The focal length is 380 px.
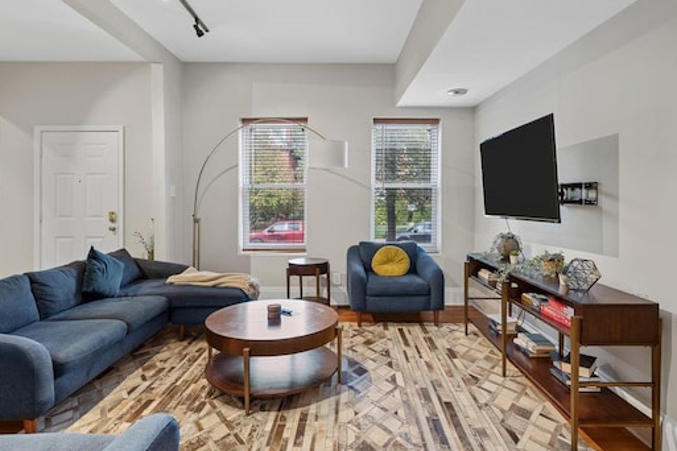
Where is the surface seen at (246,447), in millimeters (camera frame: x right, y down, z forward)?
(-474, 1130, 1985)

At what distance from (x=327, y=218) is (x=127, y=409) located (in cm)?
279

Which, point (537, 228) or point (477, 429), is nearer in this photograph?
point (477, 429)

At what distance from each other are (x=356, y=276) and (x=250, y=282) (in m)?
1.03

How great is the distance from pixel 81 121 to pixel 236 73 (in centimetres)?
185

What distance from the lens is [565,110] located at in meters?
2.76

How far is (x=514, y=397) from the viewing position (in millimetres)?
2492

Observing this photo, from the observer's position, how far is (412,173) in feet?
15.2

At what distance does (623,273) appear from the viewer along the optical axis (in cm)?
224

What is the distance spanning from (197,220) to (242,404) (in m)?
2.63

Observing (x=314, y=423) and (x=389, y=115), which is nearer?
(x=314, y=423)

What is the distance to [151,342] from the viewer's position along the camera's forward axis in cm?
341

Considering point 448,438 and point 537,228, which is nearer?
point 448,438

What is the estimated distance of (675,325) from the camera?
1888 millimetres

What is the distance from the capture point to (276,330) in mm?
2445

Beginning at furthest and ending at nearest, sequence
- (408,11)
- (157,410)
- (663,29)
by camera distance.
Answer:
(408,11)
(157,410)
(663,29)

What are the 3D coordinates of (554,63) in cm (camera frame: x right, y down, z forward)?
(166, -125, 284)

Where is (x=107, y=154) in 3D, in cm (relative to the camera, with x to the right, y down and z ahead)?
(-265, -82, 422)

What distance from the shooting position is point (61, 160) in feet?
13.8

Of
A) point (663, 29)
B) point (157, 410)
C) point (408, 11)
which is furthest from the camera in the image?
point (408, 11)

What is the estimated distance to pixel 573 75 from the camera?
263 centimetres

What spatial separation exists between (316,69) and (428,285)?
2.82 m

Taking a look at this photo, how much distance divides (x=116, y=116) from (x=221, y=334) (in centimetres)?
321
